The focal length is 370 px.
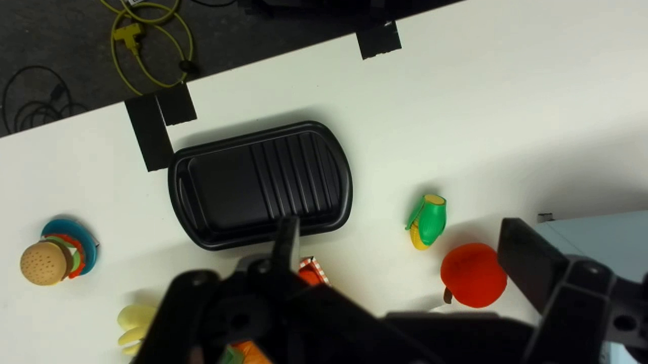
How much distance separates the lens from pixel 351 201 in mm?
492

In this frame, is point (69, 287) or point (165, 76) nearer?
point (69, 287)

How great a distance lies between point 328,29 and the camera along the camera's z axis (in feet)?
3.99

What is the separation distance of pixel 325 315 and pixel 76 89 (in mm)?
1644

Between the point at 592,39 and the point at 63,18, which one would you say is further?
the point at 63,18

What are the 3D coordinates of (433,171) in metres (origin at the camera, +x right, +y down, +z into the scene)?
(0.143, -0.016, 0.494)

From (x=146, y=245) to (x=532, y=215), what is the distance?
1.851 ft

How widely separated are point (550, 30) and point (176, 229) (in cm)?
56.8

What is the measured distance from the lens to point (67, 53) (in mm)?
1362

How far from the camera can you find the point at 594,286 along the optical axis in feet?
0.34

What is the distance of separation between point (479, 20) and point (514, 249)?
389 mm

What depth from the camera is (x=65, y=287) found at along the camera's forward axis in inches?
24.59

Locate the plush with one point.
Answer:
(250, 352)

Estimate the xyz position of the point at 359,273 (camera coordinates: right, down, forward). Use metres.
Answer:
(0.050, 0.132, 0.544)

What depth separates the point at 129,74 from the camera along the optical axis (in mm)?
1346

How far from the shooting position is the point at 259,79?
49.9cm

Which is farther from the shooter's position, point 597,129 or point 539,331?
point 597,129

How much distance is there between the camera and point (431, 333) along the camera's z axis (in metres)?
0.09
